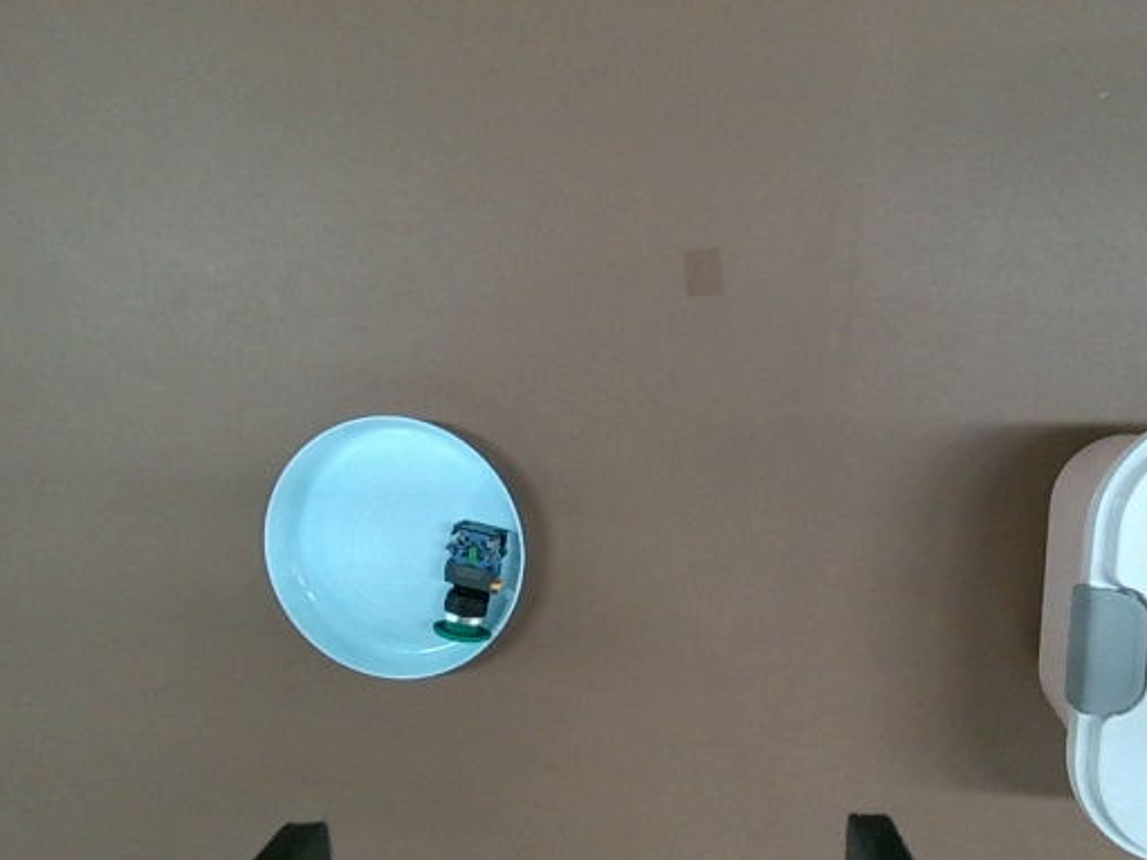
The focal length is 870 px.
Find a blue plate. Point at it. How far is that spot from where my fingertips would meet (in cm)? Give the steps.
Where the fingertips would meet: pixel (594, 832), depth ≈ 16.4 cm
Blue plate: pixel (369, 499), depth ≈ 60.0 cm
Forward = object depth - fingertip depth = 60.0 - 16.4 = 43.6 cm
Right of the fingertips ≈ -18.3 cm
Down from the fingertips ≈ -6.5 cm
Distance = √(forward² + right² + down²) = √(43.6² + (-18.3)² + (-6.5)²) = 47.7 cm
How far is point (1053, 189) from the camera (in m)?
0.530
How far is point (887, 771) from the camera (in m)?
0.601
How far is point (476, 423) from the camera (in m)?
0.589
